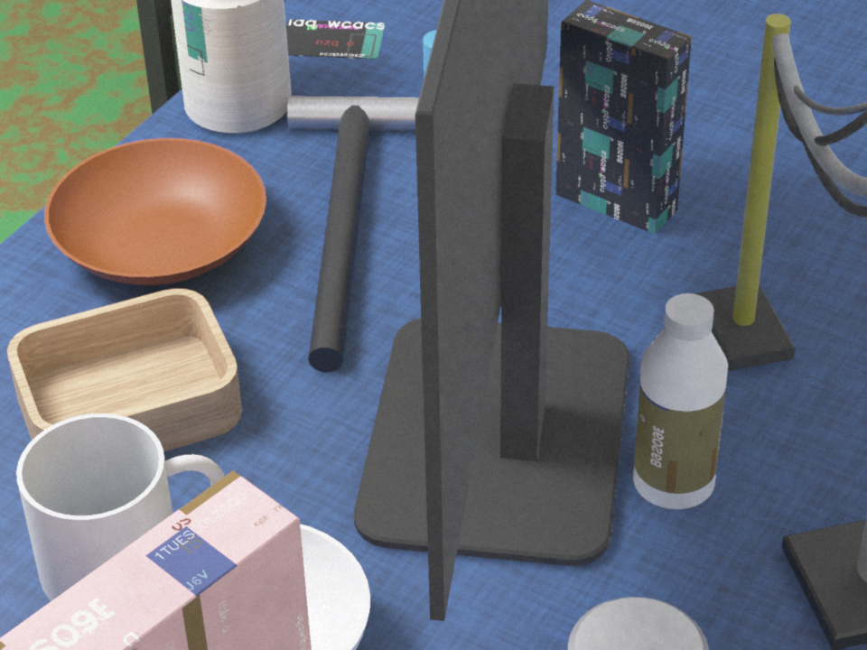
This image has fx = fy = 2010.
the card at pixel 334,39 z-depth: 1.75 m
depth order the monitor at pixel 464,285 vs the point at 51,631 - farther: the monitor at pixel 464,285
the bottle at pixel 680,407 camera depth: 1.27 m
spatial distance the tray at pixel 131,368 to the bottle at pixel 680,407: 0.41 m
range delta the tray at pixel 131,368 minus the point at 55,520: 0.22 m
